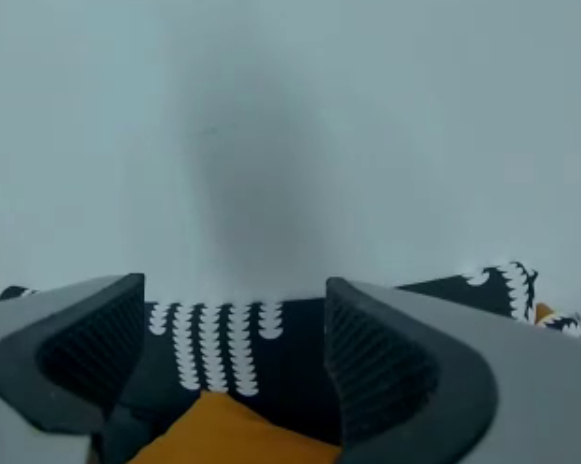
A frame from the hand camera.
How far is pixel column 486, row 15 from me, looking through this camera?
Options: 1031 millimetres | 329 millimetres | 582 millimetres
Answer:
329 millimetres
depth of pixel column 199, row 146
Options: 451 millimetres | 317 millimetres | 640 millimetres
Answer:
451 millimetres
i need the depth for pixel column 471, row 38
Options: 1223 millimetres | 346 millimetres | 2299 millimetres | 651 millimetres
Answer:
346 millimetres
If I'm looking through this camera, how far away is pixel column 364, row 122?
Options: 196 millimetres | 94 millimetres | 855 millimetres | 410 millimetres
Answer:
410 millimetres
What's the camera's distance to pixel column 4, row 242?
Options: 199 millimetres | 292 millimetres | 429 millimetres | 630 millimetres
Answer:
630 millimetres
